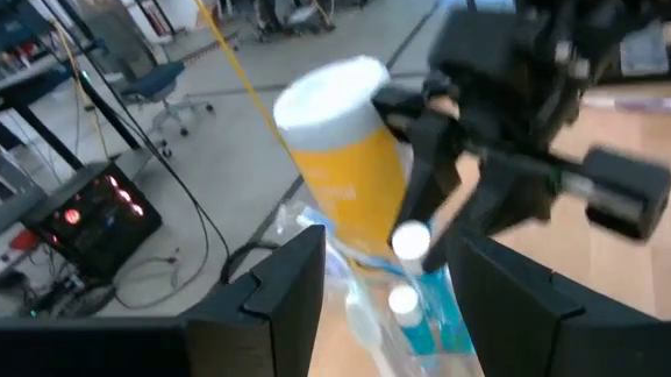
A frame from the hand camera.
hand lined up w/ the yellow container located at (344, 150) to within 20 millimeters?
No.
how far do the fingers have to go forward to get to the yellow container located at (344, 150)
Answer in millimetres. A rough figure will do.
Approximately 193 millimeters.
